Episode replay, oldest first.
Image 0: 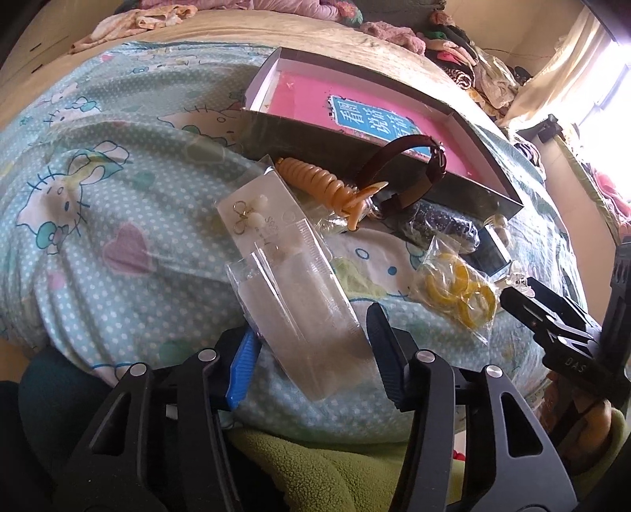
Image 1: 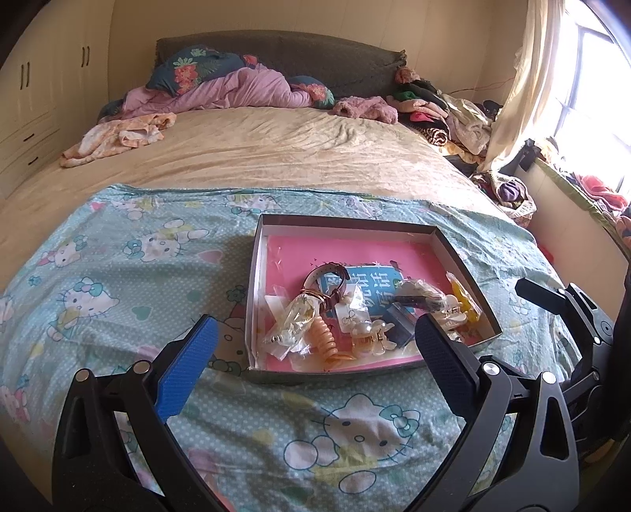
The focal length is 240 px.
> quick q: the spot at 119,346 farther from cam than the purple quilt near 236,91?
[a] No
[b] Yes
a
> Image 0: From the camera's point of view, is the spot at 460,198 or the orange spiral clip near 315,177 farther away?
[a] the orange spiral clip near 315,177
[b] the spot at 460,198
b
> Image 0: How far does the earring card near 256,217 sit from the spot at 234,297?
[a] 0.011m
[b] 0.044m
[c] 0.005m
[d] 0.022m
b
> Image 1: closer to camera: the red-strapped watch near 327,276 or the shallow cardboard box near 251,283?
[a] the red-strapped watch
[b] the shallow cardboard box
b
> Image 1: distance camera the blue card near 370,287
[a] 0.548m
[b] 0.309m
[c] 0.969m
b
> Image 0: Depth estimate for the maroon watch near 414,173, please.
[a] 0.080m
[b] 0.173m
b
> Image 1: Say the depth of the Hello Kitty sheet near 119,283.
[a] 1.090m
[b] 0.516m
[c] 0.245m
c
